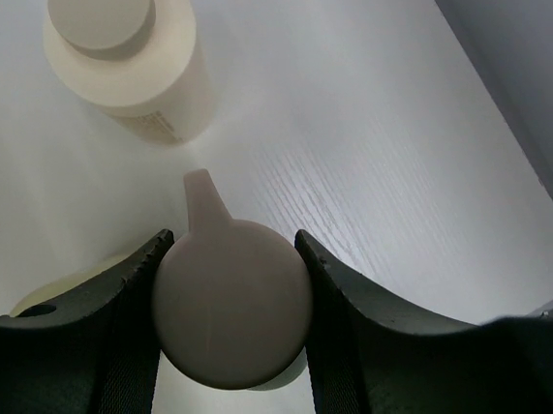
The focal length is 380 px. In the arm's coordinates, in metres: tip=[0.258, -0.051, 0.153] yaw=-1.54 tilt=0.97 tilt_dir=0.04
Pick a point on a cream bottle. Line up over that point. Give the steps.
Cream bottle: at (128, 57)
Going straight down, the gripper lands at: (233, 236)
Gap right in the picture ≈ -0.044 m
Gap up in the picture ≈ 0.072 m
Picture right, in the arm's axes = (cos(yaw), sin(yaw)) = (cos(-1.54), sin(-1.54)) = (0.031, -1.000)
Picture up, in the arm's axes = (-sin(yaw), cos(yaw)) = (1.000, 0.031)
Move = gap right × picture right + gap up × picture up = -0.044 × (0.031, -1.000) + 0.072 × (1.000, 0.031) = (0.071, 0.046) m
New position = tip + move = (0.258, -0.051) + (0.071, 0.046) = (0.329, -0.005) m
Length of the move = √(0.071² + 0.046²) = 0.085 m
Lined up before the move (within 0.02 m)? 0.085 ≥ 0.02, so no
